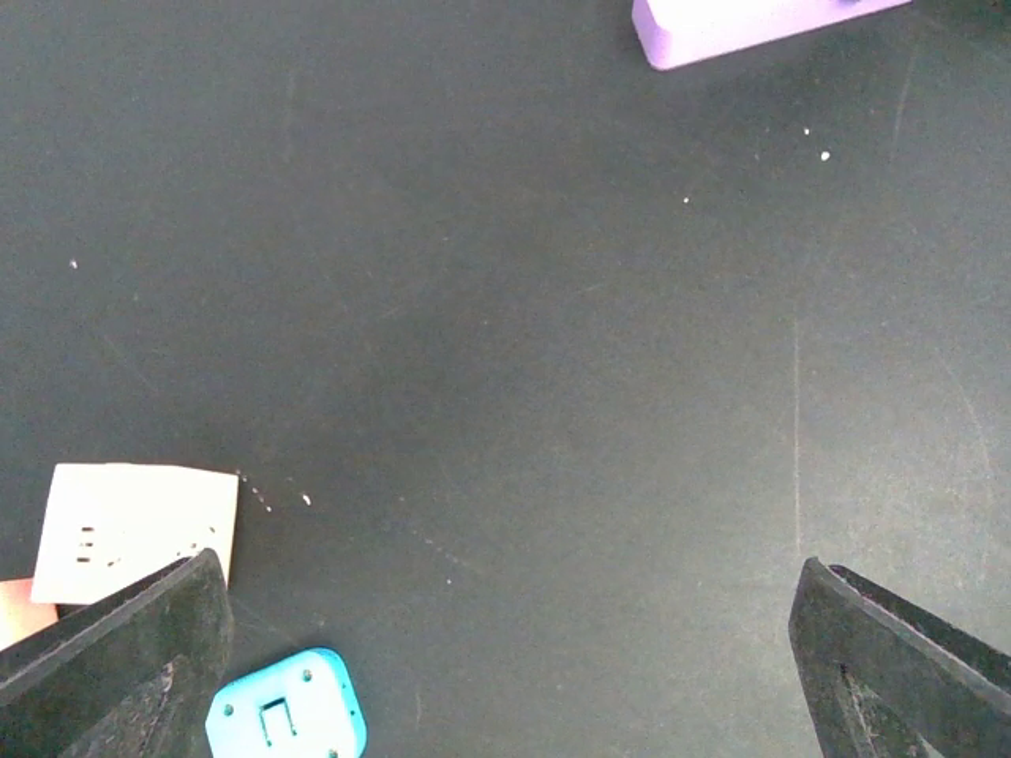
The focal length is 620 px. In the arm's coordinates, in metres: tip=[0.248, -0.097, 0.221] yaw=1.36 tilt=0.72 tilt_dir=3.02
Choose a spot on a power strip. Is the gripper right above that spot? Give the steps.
Power strip: pixel (743, 29)
Where the gripper would land: (549, 567)
Gap right in the picture ≈ 0.111 m
Gap up in the picture ≈ 0.285 m
Picture right, in the arm's axes = (cos(yaw), sin(yaw)) = (cos(1.36), sin(1.36)) = (0.209, 0.978)
Picture up, in the arm's axes = (-sin(yaw), cos(yaw)) = (-0.978, 0.209)
Move = gap right · picture right + gap up · picture up = 0.111 · (0.209, 0.978) + 0.285 · (-0.978, 0.209) = (-0.256, 0.168) m
Goal = tip + move = (0.248, -0.097) + (-0.256, 0.168) = (-0.008, 0.071) m
Distance to move = √((-0.256)² + 0.168²) = 0.306 m
Lined up (within 0.02 m)? 0.306 ≥ 0.02, so no
